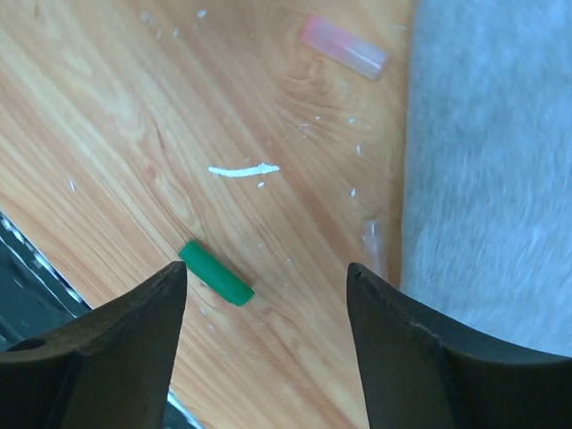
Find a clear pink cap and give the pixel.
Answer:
(343, 47)

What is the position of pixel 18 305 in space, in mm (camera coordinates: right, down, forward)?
(-143, 49, 203)

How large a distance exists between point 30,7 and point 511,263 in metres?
0.243

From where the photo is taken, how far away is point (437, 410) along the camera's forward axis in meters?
0.071

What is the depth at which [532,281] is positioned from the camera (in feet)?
0.583

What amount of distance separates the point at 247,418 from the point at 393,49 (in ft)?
0.684

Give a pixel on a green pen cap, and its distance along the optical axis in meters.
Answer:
(215, 273), 0.197 meters

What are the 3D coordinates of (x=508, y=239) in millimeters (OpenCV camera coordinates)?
(94, 11, 171)

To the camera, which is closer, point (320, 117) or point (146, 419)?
point (146, 419)

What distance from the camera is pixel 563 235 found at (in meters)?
0.168

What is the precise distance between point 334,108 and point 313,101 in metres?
0.011

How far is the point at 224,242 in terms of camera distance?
0.200 m

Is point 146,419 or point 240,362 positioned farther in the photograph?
point 240,362

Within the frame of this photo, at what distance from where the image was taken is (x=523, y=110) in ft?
0.517

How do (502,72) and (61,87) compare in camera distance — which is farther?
(61,87)

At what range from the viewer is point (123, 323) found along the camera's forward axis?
0.087 metres

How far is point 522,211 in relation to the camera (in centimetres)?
16.7

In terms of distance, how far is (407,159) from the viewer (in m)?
0.177

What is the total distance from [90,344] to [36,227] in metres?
0.152
